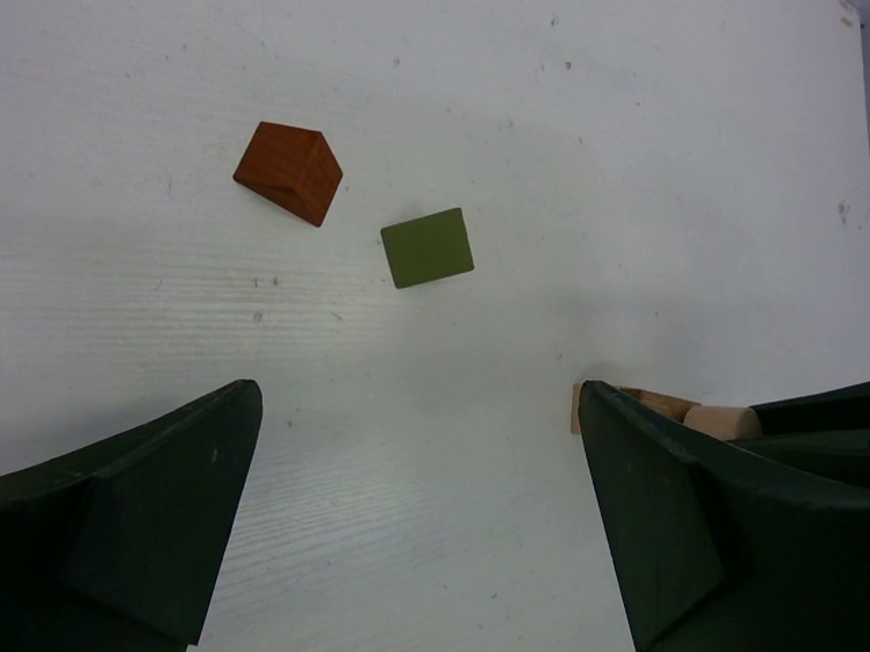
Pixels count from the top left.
Question: what is distance of the larger block at x=288, y=166 to the camera
A. 21 cm
B. 88 cm
C. 42 cm
D. 181 cm
Answer: A

Question: Estimate the larger block at x=288, y=166's real width, not how big it looks in the image.
A. 6 cm
B. 4 cm
C. 8 cm
Answer: B

